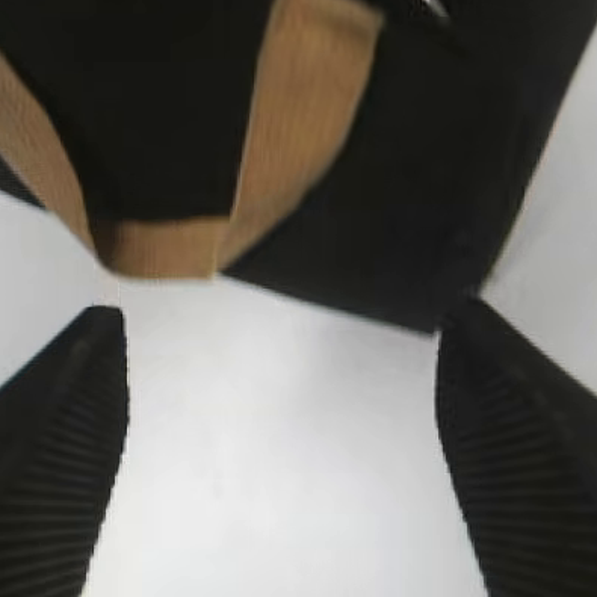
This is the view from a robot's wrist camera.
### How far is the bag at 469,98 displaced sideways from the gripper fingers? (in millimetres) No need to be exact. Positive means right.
+68

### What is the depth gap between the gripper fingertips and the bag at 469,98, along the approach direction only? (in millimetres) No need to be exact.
150

